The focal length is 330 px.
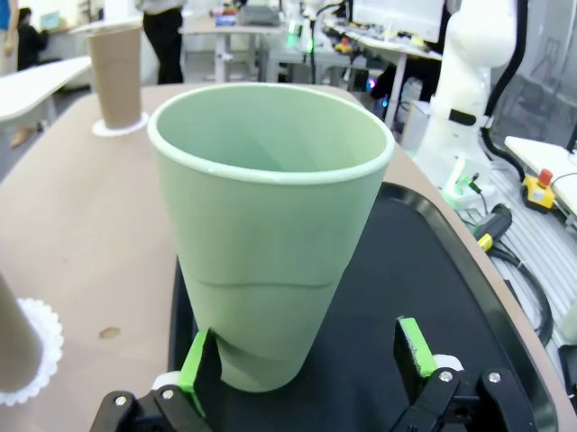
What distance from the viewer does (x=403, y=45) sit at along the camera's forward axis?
5.887 ft

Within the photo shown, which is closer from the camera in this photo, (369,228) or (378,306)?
(378,306)

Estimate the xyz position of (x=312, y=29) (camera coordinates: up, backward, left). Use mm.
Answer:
(1092, -1633, -137)

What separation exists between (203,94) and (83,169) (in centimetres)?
33.3

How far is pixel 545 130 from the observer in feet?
8.277

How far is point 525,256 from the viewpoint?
1.714ft

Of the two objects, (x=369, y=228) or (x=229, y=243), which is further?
(x=369, y=228)

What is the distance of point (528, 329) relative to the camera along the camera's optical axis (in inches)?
9.04

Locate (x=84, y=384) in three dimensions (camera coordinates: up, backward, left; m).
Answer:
(-0.109, -0.171, 0.137)

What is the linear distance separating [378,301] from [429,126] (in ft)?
1.640

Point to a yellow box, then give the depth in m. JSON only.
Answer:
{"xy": [536, 185], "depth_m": 0.641}

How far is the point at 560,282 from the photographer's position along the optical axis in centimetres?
47.0

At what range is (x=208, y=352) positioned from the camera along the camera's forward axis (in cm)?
11.8

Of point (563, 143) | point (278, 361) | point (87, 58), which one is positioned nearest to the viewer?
point (278, 361)

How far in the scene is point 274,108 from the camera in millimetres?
142

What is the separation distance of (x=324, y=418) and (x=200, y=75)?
3.440 meters

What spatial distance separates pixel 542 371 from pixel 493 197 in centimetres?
57.9

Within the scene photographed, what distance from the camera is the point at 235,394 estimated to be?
0.184 metres
